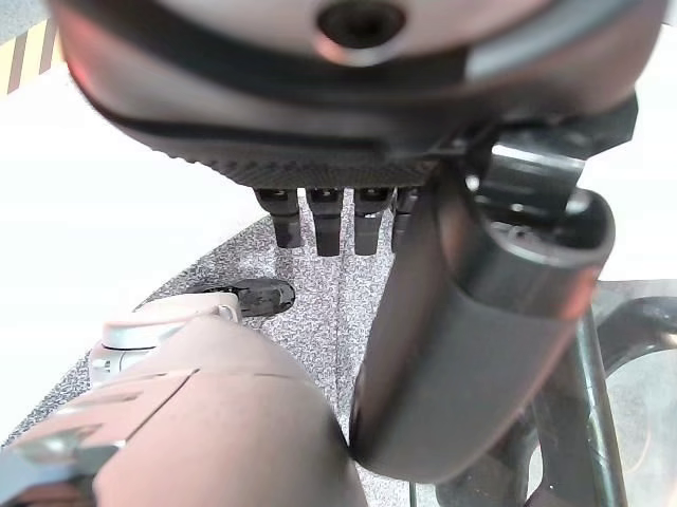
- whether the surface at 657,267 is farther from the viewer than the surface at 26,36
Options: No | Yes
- No
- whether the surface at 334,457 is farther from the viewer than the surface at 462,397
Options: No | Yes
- Yes
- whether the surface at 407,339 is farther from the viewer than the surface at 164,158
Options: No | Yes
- No
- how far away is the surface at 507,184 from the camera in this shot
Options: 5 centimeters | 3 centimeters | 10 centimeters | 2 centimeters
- 5 centimeters
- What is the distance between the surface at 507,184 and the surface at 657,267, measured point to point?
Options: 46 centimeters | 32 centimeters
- 46 centimeters
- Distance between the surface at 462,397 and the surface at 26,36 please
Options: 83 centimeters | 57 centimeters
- 83 centimeters
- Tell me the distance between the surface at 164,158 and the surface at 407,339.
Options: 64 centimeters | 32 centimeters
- 64 centimeters
